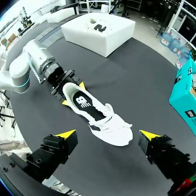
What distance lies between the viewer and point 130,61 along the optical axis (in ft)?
1.31

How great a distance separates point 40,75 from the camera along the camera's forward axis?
0.43m

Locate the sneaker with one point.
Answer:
[94,116]

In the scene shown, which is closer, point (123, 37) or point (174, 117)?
point (174, 117)

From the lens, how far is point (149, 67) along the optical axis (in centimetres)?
38.3

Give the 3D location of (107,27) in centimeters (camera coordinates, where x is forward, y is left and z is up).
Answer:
(42.1, -4.3, 46.4)

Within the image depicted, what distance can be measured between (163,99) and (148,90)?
0.10 m

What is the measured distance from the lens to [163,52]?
4.501 ft

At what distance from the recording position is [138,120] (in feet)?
1.03

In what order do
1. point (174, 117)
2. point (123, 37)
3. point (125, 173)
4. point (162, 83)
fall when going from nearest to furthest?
point (125, 173)
point (174, 117)
point (162, 83)
point (123, 37)

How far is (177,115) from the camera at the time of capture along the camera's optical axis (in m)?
0.29

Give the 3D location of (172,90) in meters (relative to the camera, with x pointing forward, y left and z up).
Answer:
(0.329, -0.393, 0.045)

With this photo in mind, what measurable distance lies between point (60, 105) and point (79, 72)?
182 millimetres

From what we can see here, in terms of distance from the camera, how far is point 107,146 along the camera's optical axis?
297 millimetres

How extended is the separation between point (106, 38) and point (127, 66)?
17.6 cm

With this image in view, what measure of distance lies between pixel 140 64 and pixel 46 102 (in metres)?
0.52

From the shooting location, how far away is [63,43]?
1.655 ft

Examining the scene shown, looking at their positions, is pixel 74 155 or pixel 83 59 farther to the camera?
pixel 83 59
